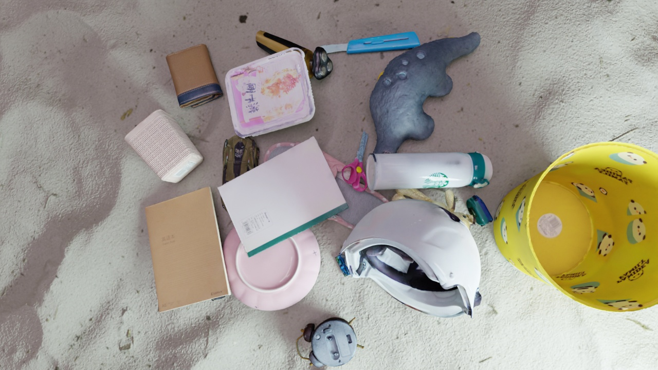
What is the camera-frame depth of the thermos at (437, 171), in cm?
85.7
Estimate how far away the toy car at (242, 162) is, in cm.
91.9
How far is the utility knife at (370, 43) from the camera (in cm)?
93.7
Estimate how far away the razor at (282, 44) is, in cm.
92.9
